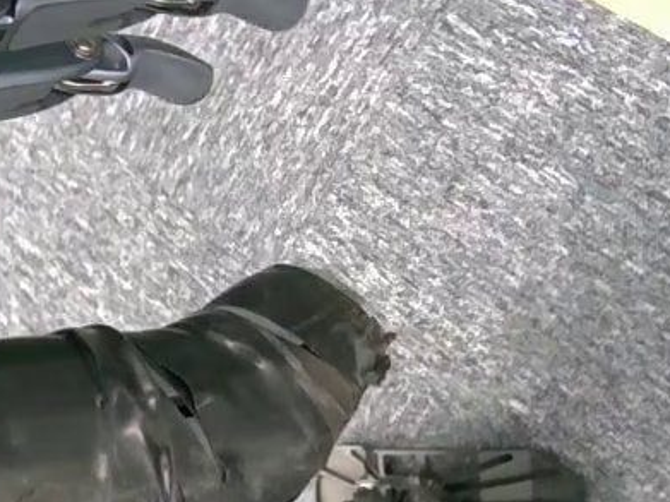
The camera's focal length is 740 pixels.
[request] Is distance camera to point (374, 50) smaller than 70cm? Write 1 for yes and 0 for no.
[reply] 1
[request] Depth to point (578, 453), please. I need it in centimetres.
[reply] Looking through the camera, point (578, 453) is about 36.1cm away.
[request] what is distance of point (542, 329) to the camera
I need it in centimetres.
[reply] The z-distance from the camera to point (542, 329) is 37.0cm.
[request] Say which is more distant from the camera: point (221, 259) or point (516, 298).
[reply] From the camera's viewpoint, the farther of point (221, 259) and point (516, 298) is point (221, 259).
